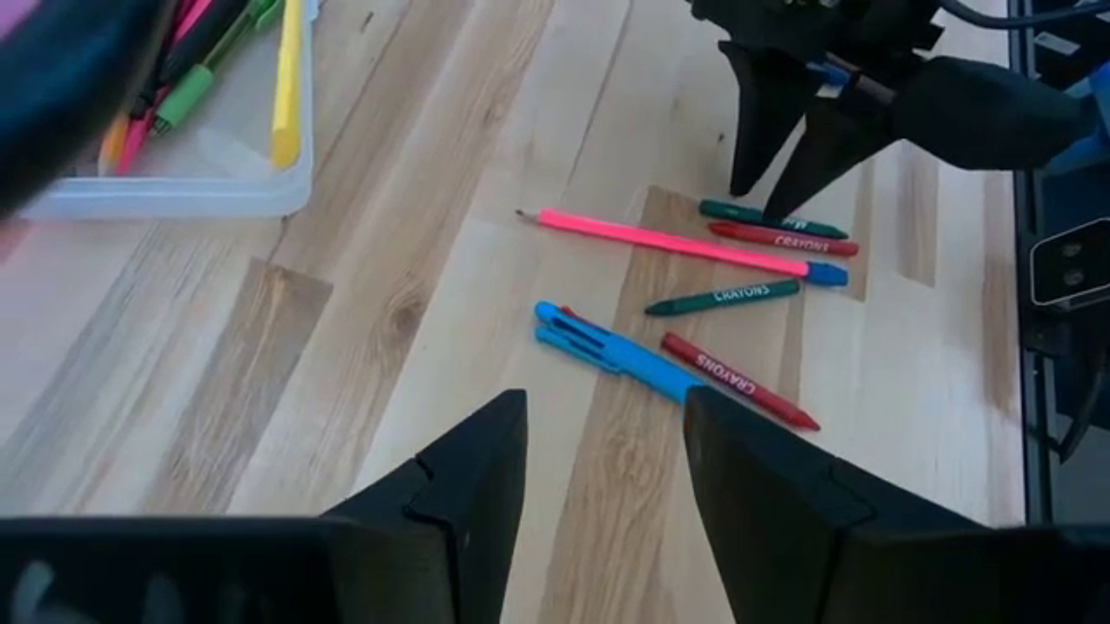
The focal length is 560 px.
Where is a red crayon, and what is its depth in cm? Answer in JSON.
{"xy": [737, 380], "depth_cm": 27.6}
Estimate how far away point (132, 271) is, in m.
0.247
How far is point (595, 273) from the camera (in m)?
0.287
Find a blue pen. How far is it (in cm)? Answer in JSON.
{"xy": [611, 352], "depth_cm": 26.4}
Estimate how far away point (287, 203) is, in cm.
25.7
